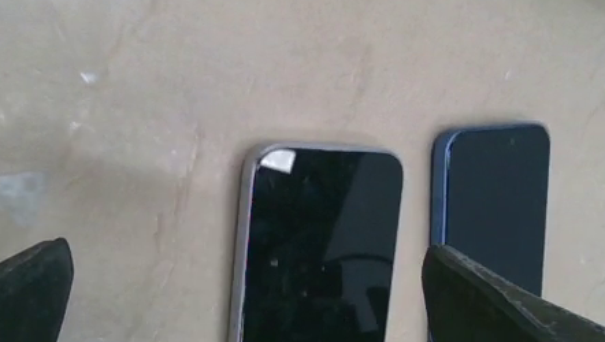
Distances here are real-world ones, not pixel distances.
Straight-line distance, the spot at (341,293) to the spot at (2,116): 143mm.
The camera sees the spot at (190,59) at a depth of 199mm.
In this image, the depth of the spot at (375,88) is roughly 244mm.
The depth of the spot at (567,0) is 306mm.
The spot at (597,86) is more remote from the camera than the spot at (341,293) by 89mm.
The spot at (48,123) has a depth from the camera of 177mm.
